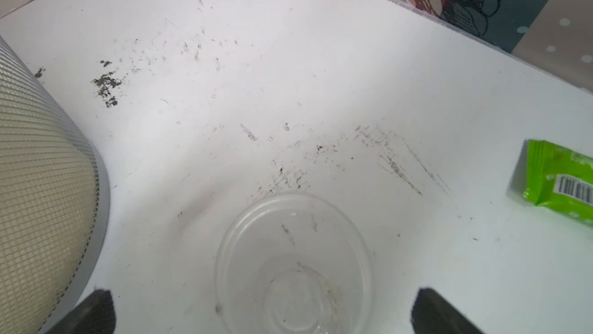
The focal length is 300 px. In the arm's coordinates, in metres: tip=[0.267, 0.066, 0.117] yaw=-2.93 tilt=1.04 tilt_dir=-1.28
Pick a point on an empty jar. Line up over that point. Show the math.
Empty jar: at (294, 277)
Where the gripper would land: (289, 323)
Offset right in the image ~ 0.004 m
Offset up in the image ~ 0.025 m
Image right, in the arm's axes = (cos(yaw), sin(yaw)) = (cos(-2.93), sin(-2.93)) = (-0.978, -0.210)
Image up, in the arm's axes = (-sin(yaw), cos(yaw)) = (0.210, -0.978)
Move = offset right * image right + offset up * image up = 0.004 * (-0.978, -0.210) + 0.025 * (0.210, -0.978) = (0.001, -0.025) m
Goal = tip + move = (0.267, 0.066) + (0.001, -0.025) = (0.268, 0.041) m
Length of the move = sqrt(0.001**2 + (-0.025)**2) = 0.025 m
Already lined up (within 0.02 m)? 0.025 >= 0.02, so no
